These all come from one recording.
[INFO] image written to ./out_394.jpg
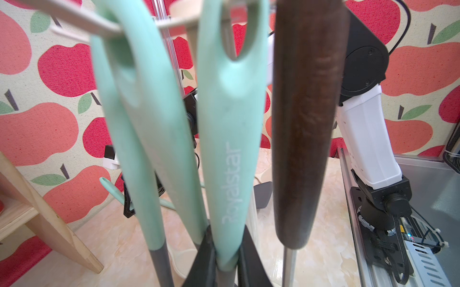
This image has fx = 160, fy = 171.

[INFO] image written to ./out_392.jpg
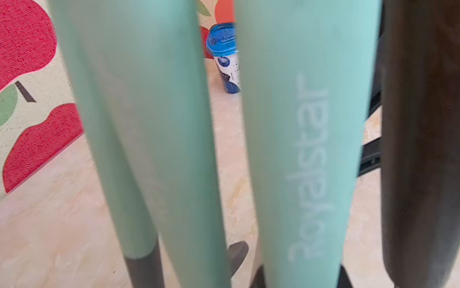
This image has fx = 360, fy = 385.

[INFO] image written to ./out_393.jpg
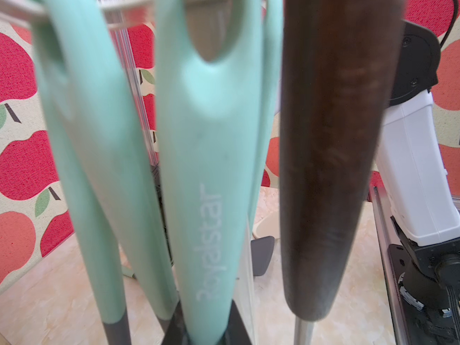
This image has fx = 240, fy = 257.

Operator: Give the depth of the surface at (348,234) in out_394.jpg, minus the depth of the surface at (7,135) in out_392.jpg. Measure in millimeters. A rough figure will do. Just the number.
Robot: -275
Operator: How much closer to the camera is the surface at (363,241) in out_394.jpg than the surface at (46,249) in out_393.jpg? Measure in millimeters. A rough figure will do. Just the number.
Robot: 193
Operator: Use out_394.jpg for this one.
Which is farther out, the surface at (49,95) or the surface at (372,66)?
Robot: surface at (49,95)
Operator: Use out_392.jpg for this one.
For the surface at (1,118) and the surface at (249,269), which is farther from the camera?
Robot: surface at (1,118)
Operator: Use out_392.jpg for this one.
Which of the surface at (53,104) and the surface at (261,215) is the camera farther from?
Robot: surface at (53,104)
